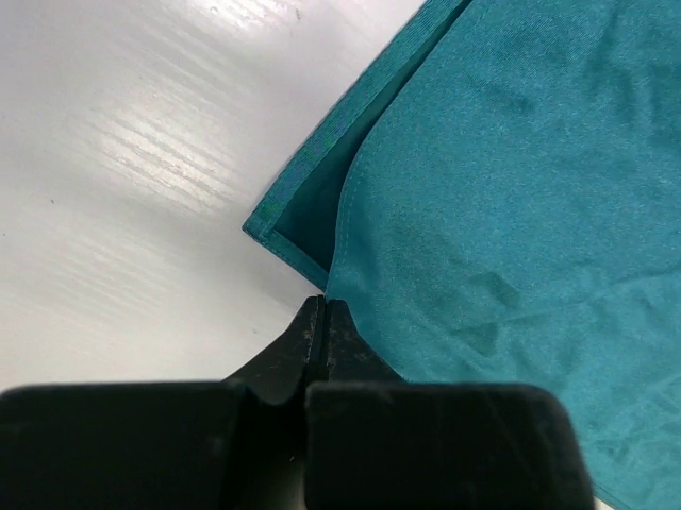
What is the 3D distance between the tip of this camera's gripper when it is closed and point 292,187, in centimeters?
4.8

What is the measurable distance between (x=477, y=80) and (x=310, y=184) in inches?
2.86

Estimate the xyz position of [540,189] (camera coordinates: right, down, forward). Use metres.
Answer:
(0.083, -0.030, 0.175)

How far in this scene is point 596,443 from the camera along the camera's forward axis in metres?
0.257

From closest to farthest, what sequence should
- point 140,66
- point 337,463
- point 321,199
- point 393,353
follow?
point 337,463 → point 140,66 → point 321,199 → point 393,353

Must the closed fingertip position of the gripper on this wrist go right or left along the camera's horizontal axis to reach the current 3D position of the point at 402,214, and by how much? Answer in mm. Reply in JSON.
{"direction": "right", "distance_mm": 30}

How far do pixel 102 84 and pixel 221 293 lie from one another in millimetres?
88

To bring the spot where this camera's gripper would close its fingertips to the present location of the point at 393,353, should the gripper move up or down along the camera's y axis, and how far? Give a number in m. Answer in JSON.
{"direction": "down", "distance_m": 0.028}

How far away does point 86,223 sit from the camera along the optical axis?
0.158 m

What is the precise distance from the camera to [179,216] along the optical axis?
16.1 cm

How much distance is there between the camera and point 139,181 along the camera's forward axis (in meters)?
0.154

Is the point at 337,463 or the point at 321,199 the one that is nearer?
the point at 337,463

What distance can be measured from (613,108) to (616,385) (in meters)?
0.155

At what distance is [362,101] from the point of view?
5.88 inches

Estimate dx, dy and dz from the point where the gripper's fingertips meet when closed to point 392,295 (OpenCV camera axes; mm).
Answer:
(28, 0, 39)

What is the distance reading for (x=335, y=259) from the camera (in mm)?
176

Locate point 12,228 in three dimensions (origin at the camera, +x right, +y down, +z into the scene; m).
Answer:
(-0.125, -0.012, 0.156)

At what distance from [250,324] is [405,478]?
0.541ft

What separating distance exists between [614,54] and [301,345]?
15.8 centimetres

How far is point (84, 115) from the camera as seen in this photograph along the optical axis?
14.1 centimetres

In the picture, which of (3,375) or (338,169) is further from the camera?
(3,375)

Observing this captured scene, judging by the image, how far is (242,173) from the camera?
157 mm

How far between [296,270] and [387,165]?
0.057 meters

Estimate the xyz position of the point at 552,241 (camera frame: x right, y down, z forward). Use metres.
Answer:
(0.094, -0.009, 0.186)

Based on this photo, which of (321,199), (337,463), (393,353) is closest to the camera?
(337,463)

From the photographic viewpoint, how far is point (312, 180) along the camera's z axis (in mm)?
160

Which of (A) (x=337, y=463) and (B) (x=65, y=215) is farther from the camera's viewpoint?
(B) (x=65, y=215)
